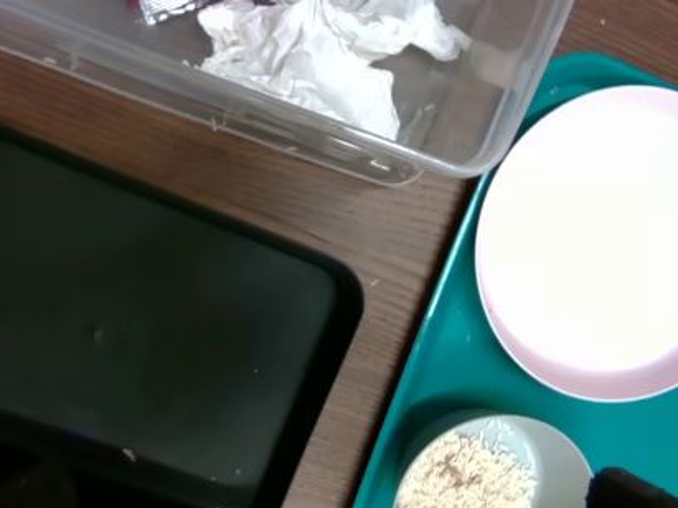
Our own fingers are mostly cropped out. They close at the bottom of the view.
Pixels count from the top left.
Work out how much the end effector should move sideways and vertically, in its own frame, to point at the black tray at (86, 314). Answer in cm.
Left: 14.3 cm, down: 7.2 cm.

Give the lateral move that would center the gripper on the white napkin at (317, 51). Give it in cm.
Left: 0.8 cm.

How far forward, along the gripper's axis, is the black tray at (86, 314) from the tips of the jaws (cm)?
20.3 cm.

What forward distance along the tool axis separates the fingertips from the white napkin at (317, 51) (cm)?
22.5 cm.

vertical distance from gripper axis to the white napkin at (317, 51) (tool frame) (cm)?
Up: 6.5 cm.

